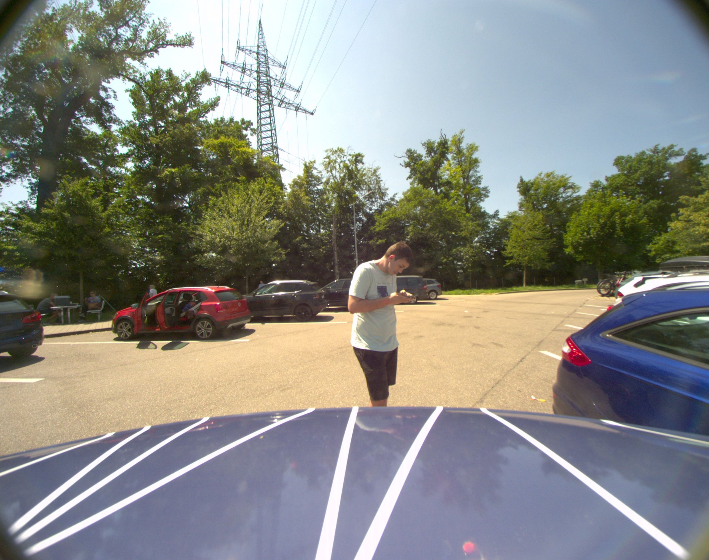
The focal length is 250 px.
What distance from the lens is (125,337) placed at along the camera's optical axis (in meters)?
7.01

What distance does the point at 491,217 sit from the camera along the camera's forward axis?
39.8 m

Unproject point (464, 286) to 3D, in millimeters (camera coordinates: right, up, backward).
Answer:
(14504, -500, -33249)

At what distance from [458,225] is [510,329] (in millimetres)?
22621

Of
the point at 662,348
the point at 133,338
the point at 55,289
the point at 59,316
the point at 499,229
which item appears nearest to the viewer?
the point at 662,348

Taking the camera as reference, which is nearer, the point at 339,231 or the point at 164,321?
the point at 164,321

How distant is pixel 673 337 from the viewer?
4.42 feet

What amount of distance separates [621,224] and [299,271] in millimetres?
30439

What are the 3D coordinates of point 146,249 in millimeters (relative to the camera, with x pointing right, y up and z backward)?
(-17165, 2749, -20392)

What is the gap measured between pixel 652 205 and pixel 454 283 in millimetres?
43476

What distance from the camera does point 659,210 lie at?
1864 inches

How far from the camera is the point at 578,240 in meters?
25.3

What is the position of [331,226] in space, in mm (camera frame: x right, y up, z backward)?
(-3120, 7081, -31545)

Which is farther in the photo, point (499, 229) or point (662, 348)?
point (499, 229)

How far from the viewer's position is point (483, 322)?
8.94 m

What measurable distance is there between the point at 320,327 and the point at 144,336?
16.8ft

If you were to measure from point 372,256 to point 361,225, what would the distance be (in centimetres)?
556

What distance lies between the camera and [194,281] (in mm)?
20247

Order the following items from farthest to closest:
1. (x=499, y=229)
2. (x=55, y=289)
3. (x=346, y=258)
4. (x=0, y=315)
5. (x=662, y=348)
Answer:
(x=499, y=229)
(x=346, y=258)
(x=55, y=289)
(x=0, y=315)
(x=662, y=348)

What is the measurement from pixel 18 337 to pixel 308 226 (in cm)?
2278

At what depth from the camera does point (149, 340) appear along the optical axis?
7676 mm

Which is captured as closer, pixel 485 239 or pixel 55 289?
pixel 55 289

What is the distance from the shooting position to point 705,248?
45.2 feet
